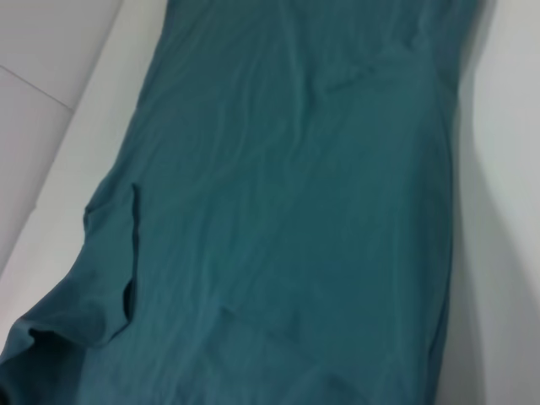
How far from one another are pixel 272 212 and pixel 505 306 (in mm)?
171

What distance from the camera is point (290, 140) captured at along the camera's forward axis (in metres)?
0.386

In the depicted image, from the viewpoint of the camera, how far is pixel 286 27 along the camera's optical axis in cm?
49.1

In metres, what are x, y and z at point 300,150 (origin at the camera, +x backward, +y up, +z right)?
(-0.371, 0.039, 0.019)

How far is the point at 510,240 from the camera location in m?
0.247

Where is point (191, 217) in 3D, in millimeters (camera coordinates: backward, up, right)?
(-439, -11, -72)

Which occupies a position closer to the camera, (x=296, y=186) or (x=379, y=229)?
(x=379, y=229)

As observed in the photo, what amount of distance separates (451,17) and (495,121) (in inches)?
3.40

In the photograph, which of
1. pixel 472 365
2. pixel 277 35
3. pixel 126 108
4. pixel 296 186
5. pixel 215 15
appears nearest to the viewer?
pixel 472 365

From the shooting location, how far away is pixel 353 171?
0.326m

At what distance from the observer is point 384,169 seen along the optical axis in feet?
1.006

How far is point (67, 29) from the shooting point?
41.81 inches

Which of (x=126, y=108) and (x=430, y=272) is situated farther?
(x=126, y=108)

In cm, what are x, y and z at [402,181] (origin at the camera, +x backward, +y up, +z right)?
(-29.2, 1.3, 7.2)

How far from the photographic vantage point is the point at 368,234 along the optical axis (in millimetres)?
296

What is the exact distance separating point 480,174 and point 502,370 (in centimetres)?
9.7

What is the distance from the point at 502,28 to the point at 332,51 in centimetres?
14.2

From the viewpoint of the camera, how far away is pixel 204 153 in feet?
1.612

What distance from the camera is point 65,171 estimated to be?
33.99 inches

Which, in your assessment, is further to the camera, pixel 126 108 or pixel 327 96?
pixel 126 108

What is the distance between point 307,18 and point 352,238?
0.249 metres

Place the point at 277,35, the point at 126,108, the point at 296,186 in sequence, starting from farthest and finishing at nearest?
1. the point at 126,108
2. the point at 277,35
3. the point at 296,186
